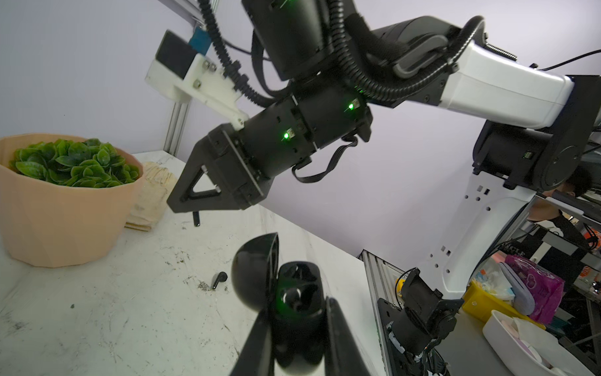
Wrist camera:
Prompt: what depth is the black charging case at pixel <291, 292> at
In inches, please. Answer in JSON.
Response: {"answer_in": 3.3}

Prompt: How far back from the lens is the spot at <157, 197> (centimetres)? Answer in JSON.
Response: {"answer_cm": 48.0}

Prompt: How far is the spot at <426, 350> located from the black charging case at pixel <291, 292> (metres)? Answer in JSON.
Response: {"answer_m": 0.476}

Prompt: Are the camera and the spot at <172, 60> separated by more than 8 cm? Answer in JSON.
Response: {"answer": true}

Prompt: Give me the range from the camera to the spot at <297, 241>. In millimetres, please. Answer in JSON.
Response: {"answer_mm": 604}

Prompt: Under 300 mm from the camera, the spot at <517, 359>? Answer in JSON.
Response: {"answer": false}

